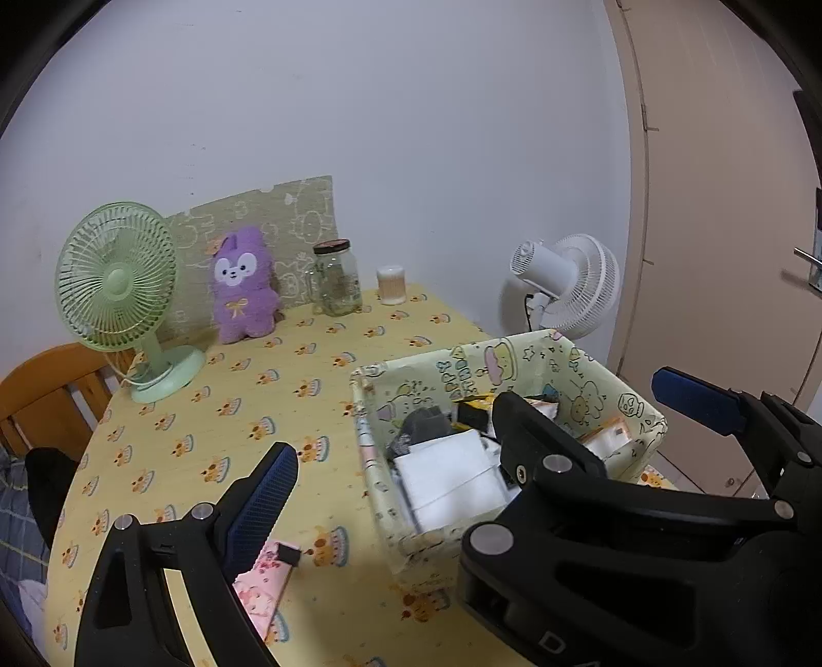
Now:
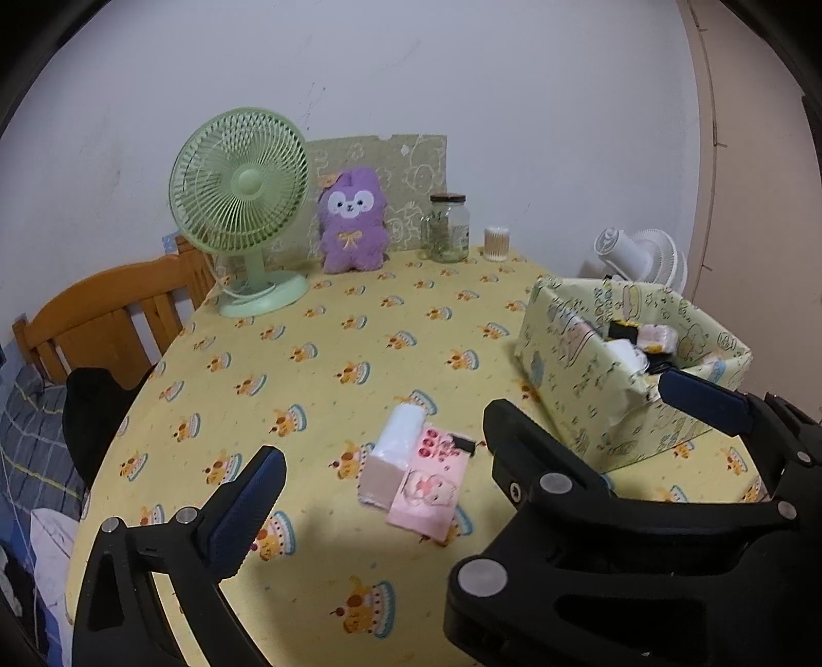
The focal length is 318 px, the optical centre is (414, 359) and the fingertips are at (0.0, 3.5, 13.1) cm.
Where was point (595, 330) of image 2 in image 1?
[442, 414]
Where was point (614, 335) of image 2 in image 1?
[463, 420]
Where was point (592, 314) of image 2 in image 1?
[442, 392]
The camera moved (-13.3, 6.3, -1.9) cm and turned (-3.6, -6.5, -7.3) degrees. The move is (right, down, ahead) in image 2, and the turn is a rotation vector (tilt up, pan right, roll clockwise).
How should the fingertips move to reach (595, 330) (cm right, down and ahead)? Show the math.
Match in image 1: (442, 414)
Lens distortion: too large to triangulate
Depth by eye ≈ 30.1 cm
Right of the camera ≈ 19.5 cm
Down from the camera ≈ -3.1 cm
Offset = (right, down, depth) - fingertips = (19.5, -3.1, 30.1) - (0.0, 3.5, 13.1) = (19.5, -6.6, 17.0) cm
Between the fingers? no
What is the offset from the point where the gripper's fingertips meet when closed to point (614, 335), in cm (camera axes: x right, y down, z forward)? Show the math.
Match in image 1: (463, 420)
Lens distortion: too large to triangulate
Depth by eye ≈ 26.5 cm
Right of the camera ≈ 19.5 cm
Down from the camera ≈ -2.3 cm
Offset = (right, down, depth) - fingertips = (19.5, -2.3, 26.5) - (0.0, 3.5, 13.1) = (19.5, -5.8, 13.4) cm
Between the fingers? no
